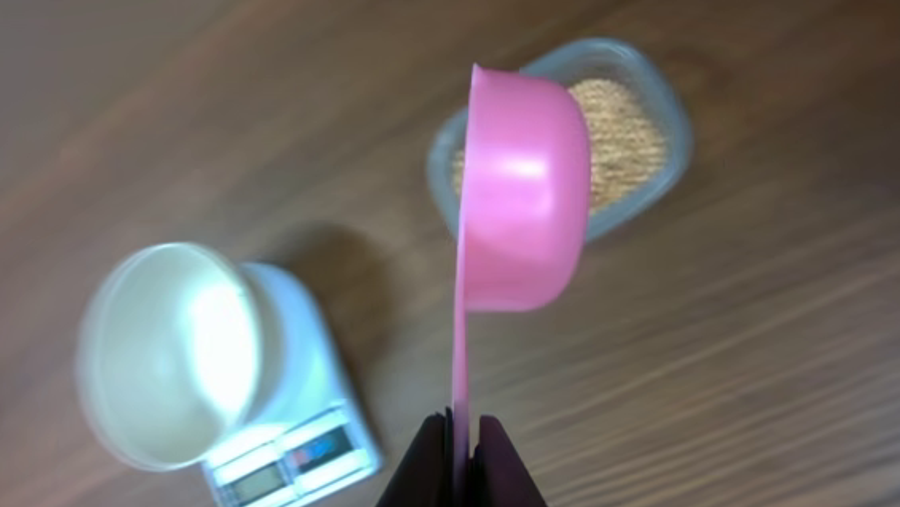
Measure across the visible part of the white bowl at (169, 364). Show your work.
Actual size ~ 16.8 cm
Opposite edges: (169, 244), (169, 469)
Apparent size = 469 - 244 = 225 px
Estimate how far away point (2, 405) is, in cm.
58.8
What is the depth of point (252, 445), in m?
0.447
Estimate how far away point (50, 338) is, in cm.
57.5
